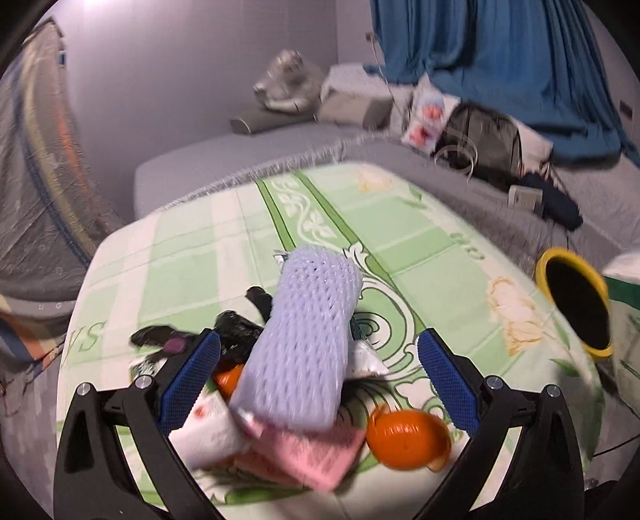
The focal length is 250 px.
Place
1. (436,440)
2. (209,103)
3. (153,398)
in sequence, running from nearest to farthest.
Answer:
(153,398), (436,440), (209,103)

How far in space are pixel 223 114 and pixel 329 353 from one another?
6.145 ft

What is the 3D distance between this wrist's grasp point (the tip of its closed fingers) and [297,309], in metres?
0.035

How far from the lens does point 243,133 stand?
1467 mm

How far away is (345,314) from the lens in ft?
0.537

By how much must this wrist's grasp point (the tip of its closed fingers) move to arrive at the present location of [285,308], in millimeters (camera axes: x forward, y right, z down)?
(32, -23, -2)

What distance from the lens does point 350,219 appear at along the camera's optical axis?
375 mm

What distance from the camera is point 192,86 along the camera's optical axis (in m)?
1.189

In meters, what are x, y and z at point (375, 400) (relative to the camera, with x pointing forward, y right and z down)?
(0.183, 0.047, 0.120)

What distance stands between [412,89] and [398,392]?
166.8 centimetres

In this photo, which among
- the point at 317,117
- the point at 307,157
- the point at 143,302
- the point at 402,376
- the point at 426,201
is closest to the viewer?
the point at 402,376

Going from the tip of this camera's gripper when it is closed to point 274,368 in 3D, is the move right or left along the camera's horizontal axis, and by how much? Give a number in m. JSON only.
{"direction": "left", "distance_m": 0.026}

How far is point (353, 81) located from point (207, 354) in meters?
1.966

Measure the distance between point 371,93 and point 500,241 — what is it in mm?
1318

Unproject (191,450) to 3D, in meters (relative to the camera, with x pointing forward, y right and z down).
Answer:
(0.094, -0.073, 0.108)

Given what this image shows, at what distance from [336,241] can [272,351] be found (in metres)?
0.225

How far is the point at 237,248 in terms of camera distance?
1.122 feet

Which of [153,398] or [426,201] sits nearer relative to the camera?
[153,398]

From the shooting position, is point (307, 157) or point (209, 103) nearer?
point (307, 157)

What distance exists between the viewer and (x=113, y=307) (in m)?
0.261

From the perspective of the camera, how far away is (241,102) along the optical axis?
4.910ft

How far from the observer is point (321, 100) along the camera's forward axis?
1.640 meters

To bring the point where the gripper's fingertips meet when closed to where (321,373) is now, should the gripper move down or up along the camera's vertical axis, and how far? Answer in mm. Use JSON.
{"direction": "down", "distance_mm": 29}

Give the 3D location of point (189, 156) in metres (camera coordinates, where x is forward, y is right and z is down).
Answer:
(1.169, -0.740, -0.592)

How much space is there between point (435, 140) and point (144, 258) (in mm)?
1249

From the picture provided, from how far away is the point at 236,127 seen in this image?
4.858ft

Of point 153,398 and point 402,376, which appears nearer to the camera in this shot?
point 153,398
